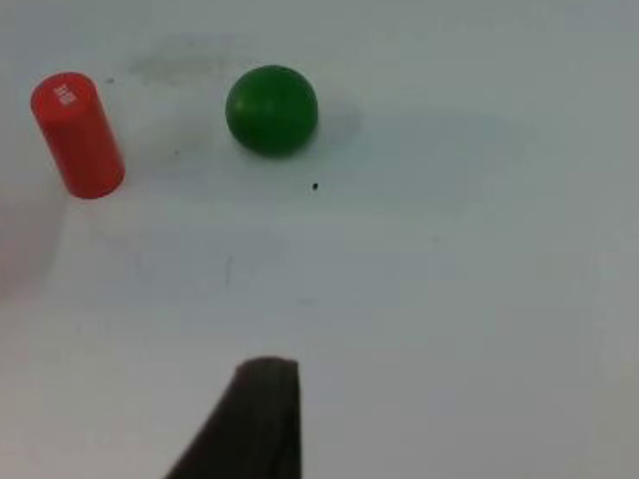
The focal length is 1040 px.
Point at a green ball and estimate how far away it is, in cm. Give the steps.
Location: (270, 102)
Endpoints: (225, 111), (316, 111)
Span in the image = 316 − 225 = 91 px
Real span ≈ 4.3 cm
Distance from the camera = focal length × real span / span in the image = 1040 × 4.3 / 91 = 49.1 cm
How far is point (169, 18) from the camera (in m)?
0.579
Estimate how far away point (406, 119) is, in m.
0.523
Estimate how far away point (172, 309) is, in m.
0.456
